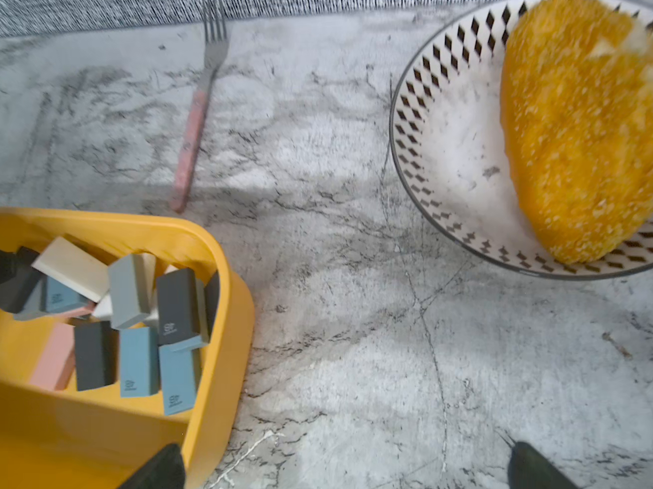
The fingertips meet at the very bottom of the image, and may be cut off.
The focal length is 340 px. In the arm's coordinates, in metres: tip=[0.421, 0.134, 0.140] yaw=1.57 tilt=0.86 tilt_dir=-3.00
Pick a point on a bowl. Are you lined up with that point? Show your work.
Bowl: at (450, 140)
Where the gripper would land if lowered straight down: (380, 443)
Gap right in the picture ~ 0.060 m
Gap up in the picture ~ 0.198 m
Picture right, in the arm's axes = (cos(yaw), sin(yaw)) = (cos(1.57), sin(1.57)) = (0.001, 1.000)
Picture up, in the arm's axes = (-sin(yaw), cos(yaw)) = (-1.000, 0.001)
Move = gap right * picture right + gap up * picture up = 0.060 * (0.001, 1.000) + 0.198 * (-1.000, 0.001) = (-0.198, 0.060) m
New position = tip + move = (0.421, 0.134) + (-0.198, 0.060) = (0.223, 0.194) m
Length of the move = sqrt((-0.198)**2 + 0.060**2) = 0.207 m
Lined up (within 0.02 m)? 0.207 >= 0.02, so no
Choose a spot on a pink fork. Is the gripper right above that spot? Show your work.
Pink fork: at (190, 151)
Where the gripper would land if lowered straight down: (380, 443)
Gap right in the picture ~ -0.163 m
Gap up in the picture ~ 0.220 m
Picture right, in the arm's axes = (cos(yaw), sin(yaw)) = (cos(1.57), sin(1.57)) = (0.001, 1.000)
Picture up, in the arm's axes = (-sin(yaw), cos(yaw)) = (-1.000, 0.001)
Move = gap right * picture right + gap up * picture up = -0.163 * (0.001, 1.000) + 0.220 * (-1.000, 0.001) = (-0.220, -0.163) m
New position = tip + move = (0.421, 0.134) + (-0.220, -0.163) = (0.201, -0.029) m
Length of the move = sqrt((-0.220)**2 + (-0.163)**2) = 0.274 m
Lined up (within 0.02 m)? 0.274 >= 0.02, so no
